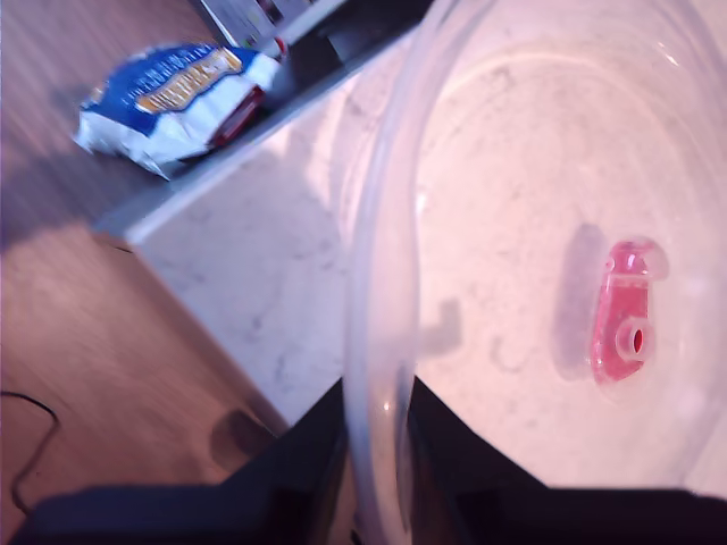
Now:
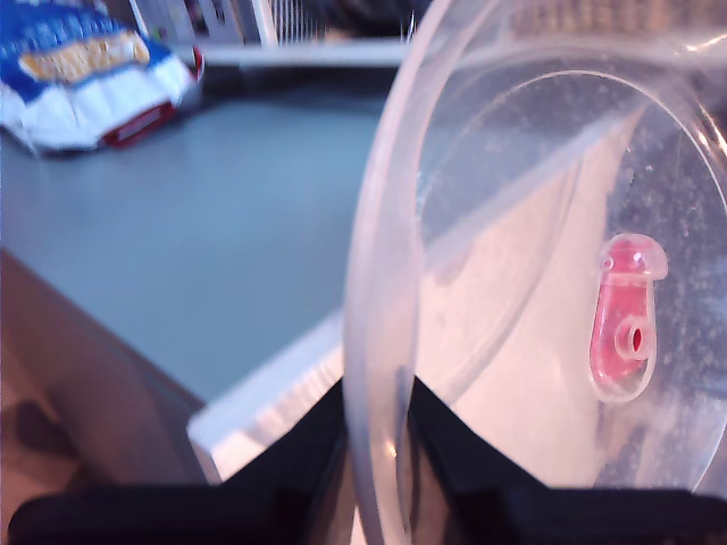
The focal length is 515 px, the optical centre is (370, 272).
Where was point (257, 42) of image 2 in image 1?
out of view
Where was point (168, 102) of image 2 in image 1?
[259, 91]
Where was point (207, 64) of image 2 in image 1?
[289, 45]
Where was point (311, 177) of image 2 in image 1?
hidden
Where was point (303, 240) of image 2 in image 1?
hidden
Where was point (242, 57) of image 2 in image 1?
[311, 18]
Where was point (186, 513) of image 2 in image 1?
on the gripper
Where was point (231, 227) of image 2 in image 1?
hidden
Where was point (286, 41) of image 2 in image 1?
out of view
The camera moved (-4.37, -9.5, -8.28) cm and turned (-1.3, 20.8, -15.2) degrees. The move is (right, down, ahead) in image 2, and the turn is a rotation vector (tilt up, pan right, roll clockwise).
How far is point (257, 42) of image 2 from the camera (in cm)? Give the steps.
In image 1: out of view, so can't triangulate
Depth by eye ~ 66.2 cm
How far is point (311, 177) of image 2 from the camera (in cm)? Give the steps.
In image 1: hidden, so can't triangulate
Depth by eye ~ 47.1 cm
